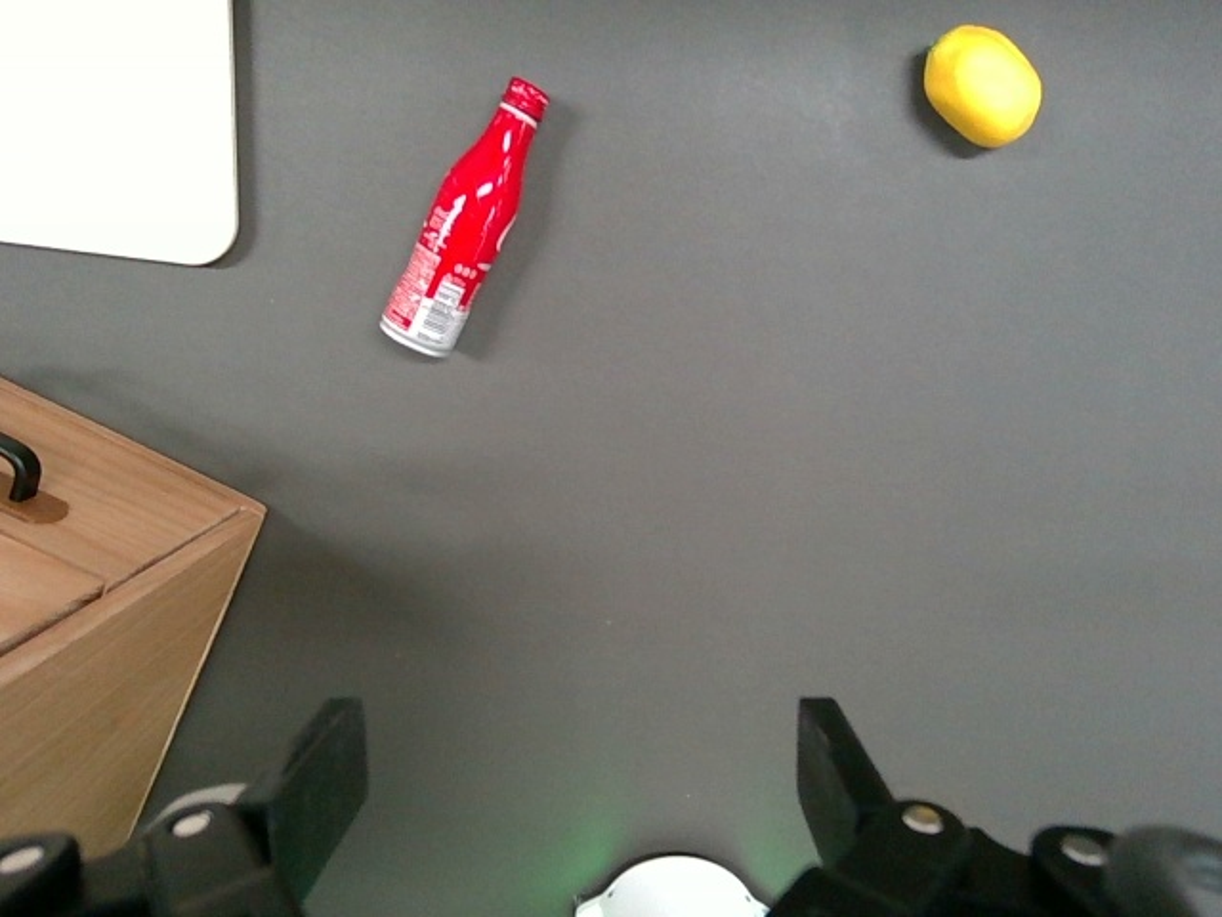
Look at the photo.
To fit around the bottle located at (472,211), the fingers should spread 0.049 meters.
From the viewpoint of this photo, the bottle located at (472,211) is 0.468 meters away.
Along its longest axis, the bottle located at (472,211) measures 0.184 meters.
